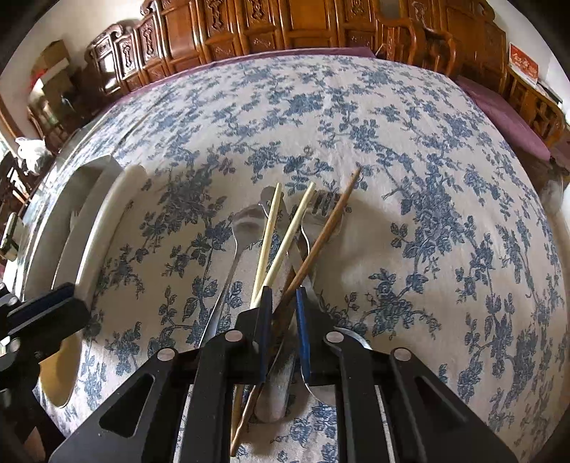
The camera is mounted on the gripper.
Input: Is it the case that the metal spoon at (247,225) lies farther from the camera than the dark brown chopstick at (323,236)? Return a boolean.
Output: true
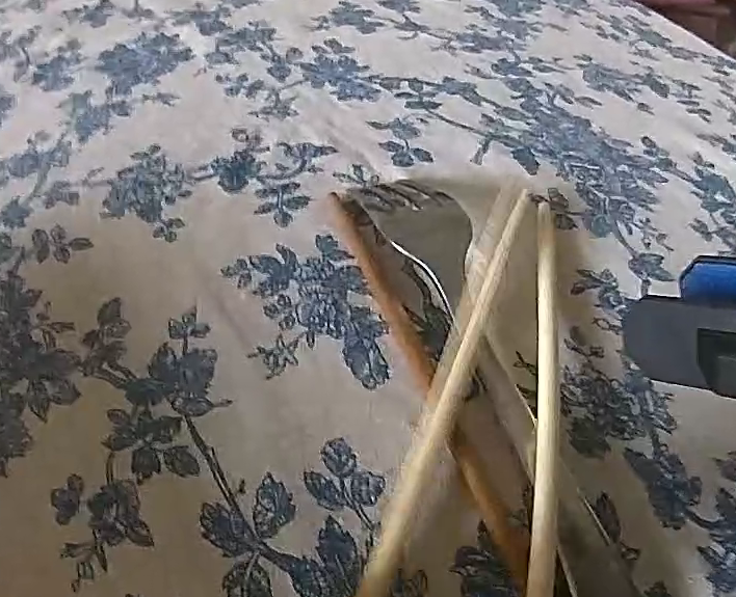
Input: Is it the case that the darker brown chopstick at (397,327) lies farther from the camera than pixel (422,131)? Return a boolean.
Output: false
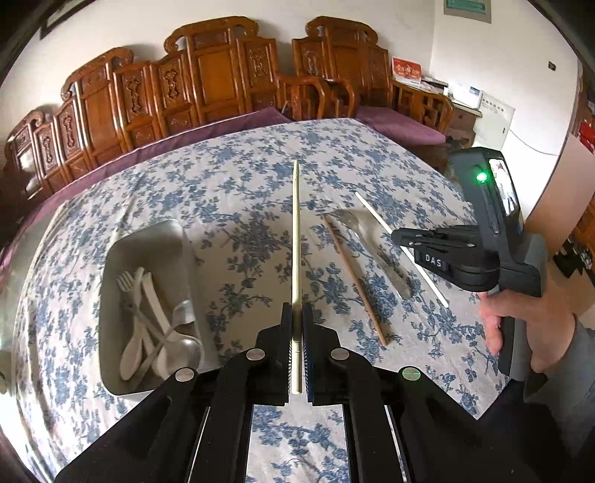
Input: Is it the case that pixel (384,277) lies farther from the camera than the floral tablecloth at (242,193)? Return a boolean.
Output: false
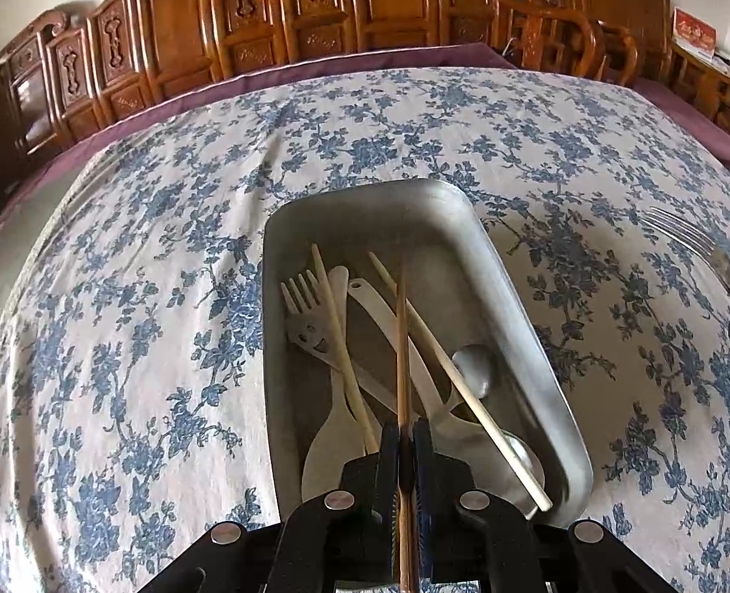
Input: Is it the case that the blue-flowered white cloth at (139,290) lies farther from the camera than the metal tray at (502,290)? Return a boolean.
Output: true
